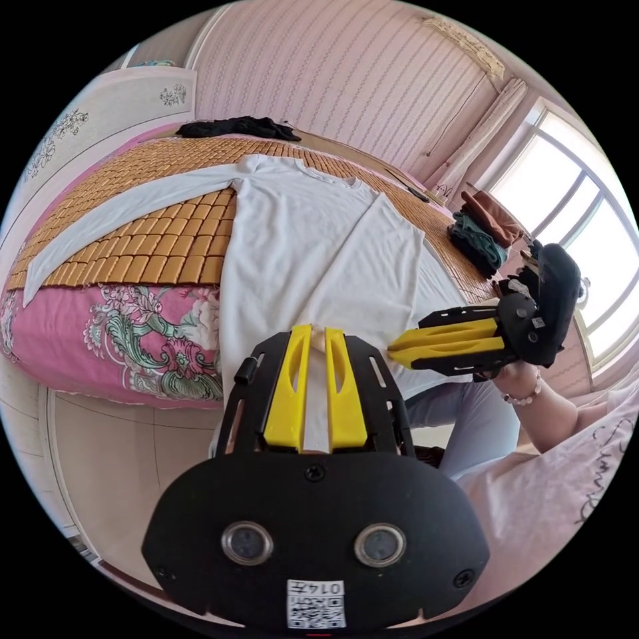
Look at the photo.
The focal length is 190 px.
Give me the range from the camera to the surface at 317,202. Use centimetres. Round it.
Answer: 31 centimetres
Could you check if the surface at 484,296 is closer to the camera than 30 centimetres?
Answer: no
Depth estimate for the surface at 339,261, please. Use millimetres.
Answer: 243 millimetres
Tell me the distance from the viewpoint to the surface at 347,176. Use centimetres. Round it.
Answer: 56 centimetres
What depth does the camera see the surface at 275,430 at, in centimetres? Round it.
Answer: 6 centimetres
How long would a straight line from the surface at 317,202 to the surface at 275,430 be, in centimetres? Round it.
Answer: 37 centimetres
